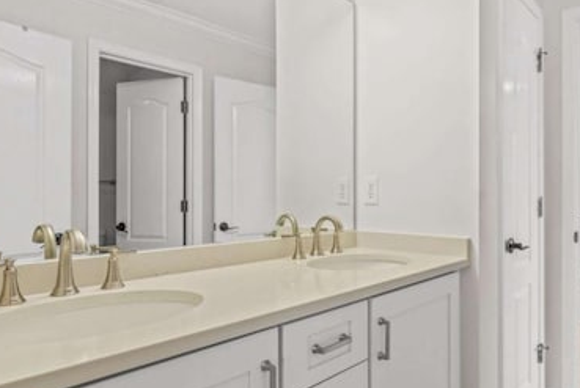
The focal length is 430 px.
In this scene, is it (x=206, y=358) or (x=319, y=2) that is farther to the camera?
(x=319, y=2)

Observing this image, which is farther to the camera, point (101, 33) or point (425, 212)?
point (425, 212)

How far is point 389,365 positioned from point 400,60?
1.19 metres

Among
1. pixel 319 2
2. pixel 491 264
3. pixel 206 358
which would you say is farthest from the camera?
pixel 319 2

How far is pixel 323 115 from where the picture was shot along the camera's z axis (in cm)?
188

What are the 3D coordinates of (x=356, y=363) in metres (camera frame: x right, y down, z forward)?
(0.18, 0.44, 1.12)

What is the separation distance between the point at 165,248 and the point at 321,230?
0.65 meters

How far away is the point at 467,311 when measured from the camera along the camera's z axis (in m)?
1.54

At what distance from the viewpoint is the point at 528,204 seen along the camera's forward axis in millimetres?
1872

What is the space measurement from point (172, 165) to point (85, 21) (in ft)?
1.49

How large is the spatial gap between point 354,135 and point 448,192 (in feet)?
1.72

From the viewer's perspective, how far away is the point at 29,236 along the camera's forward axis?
3.83 ft

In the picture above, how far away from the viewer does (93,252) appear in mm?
1266

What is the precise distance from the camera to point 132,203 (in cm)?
134

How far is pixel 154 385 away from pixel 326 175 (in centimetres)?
126

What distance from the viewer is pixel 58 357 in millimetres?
716

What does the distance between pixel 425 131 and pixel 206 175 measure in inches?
33.2

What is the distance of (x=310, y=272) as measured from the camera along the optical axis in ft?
4.66

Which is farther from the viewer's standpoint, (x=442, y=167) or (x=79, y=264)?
(x=442, y=167)

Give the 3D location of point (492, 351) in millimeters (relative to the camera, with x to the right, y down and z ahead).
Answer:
(782, 604, 1567)

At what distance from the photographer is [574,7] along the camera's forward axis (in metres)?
1.99

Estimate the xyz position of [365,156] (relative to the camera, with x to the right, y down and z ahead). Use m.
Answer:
(0.34, -0.17, 1.88)

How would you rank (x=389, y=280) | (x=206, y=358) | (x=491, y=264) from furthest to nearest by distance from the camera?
(x=491, y=264), (x=389, y=280), (x=206, y=358)
